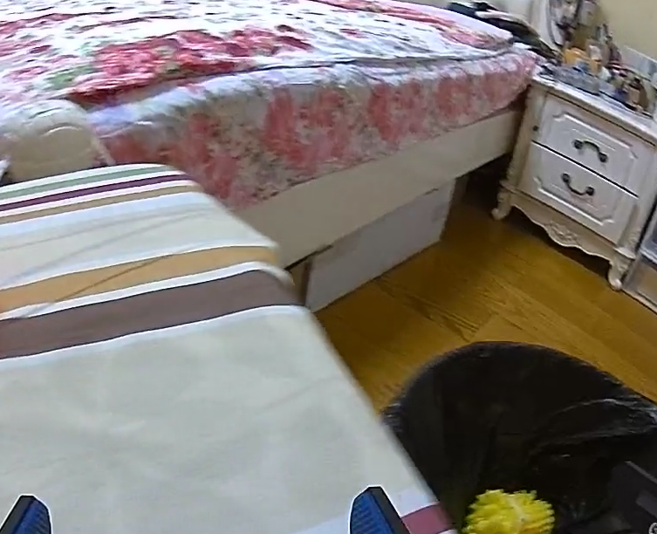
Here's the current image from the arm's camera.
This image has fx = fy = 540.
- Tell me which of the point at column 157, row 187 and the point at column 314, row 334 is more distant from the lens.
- The point at column 157, row 187
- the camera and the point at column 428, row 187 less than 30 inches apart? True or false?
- False
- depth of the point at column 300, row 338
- 9.7 inches
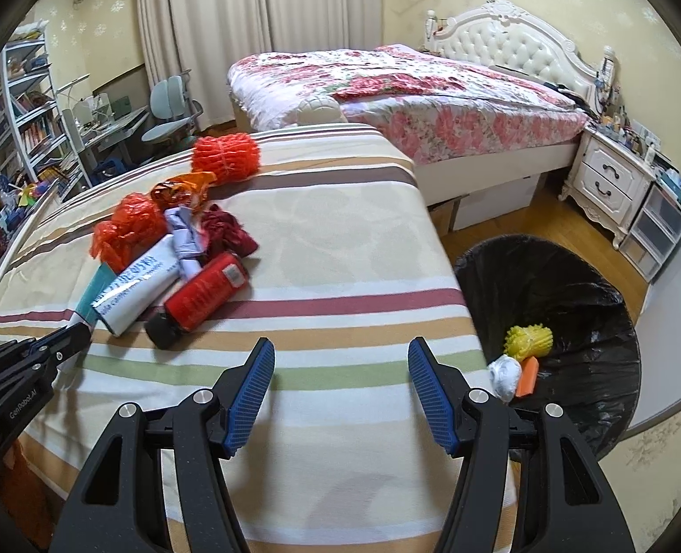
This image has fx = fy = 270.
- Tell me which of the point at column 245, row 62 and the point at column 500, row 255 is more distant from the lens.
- The point at column 245, row 62
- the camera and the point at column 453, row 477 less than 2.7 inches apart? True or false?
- False
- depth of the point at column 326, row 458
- 3.9 inches
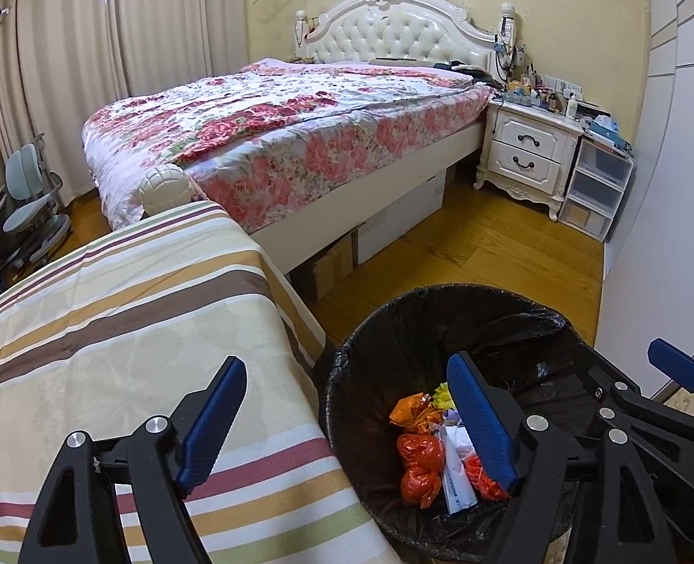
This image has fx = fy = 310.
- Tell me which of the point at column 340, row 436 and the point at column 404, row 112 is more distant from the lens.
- The point at column 404, row 112
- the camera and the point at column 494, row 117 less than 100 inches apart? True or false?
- True
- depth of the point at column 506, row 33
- 48.7 inches
